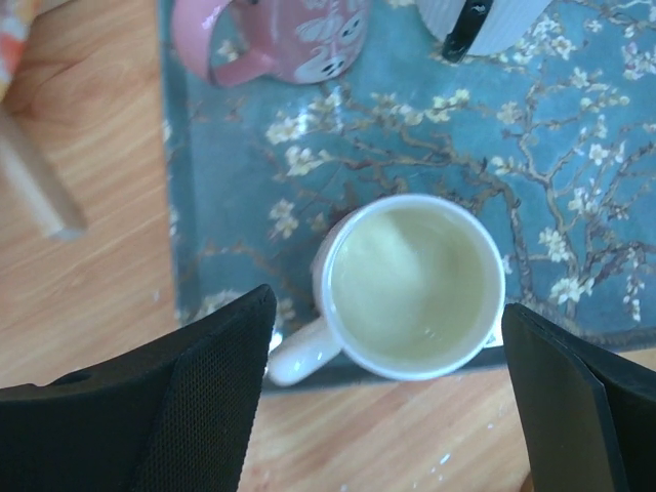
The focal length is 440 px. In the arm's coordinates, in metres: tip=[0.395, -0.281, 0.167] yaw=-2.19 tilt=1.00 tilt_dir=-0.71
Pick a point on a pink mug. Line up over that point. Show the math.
Pink mug: at (286, 42)
Going straight down, the gripper lands at: (357, 304)
Error right in the picture ≈ -0.047 m
Error up in the picture ≈ 0.138 m
Picture right, in the arm's axes = (cos(yaw), sin(yaw)) = (cos(-2.19), sin(-2.19)) = (-0.580, -0.814)
Picture up, in the arm's axes = (-sin(yaw), cos(yaw)) = (0.814, -0.580)
Move = error right × picture right + error up × picture up = -0.047 × (-0.580, -0.814) + 0.138 × (0.814, -0.580) = (0.140, -0.042) m
New position = tip + move = (0.395, -0.281) + (0.140, -0.042) = (0.535, -0.323) m
Distance to move = √(0.140² + (-0.042)²) = 0.146 m
Lined up already (within 0.02 m)? 0.146 ≥ 0.02, so no
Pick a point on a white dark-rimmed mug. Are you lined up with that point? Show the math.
White dark-rimmed mug: at (513, 25)
Going straight down, the gripper lands at: (357, 304)
Error right in the picture ≈ 0.089 m
Error up in the picture ≈ 0.175 m
Picture right, in the arm's axes = (cos(yaw), sin(yaw)) = (cos(-2.19), sin(-2.19)) = (-0.580, -0.814)
Picture up, in the arm's axes = (-sin(yaw), cos(yaw)) = (0.814, -0.580)
Move = error right × picture right + error up × picture up = 0.089 × (-0.580, -0.814) + 0.175 × (0.814, -0.580) = (0.091, -0.174) m
New position = tip + move = (0.395, -0.281) + (0.091, -0.174) = (0.486, -0.455) m
Distance to move = √(0.091² + (-0.174)²) = 0.196 m
Lined up (within 0.02 m)? 0.196 ≥ 0.02, so no
